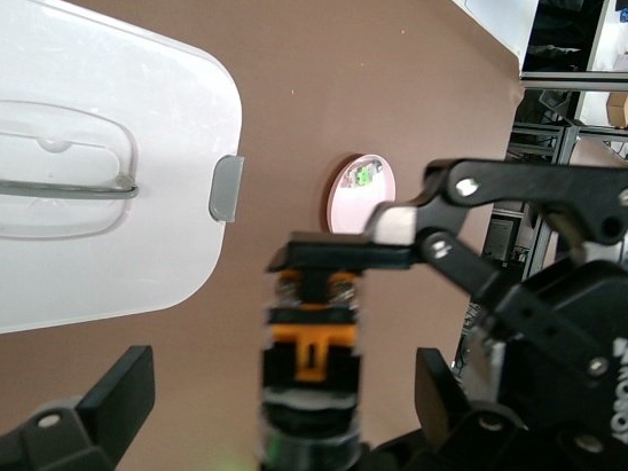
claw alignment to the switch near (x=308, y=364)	0.9 centimeters right, then 0.3 centimeters up
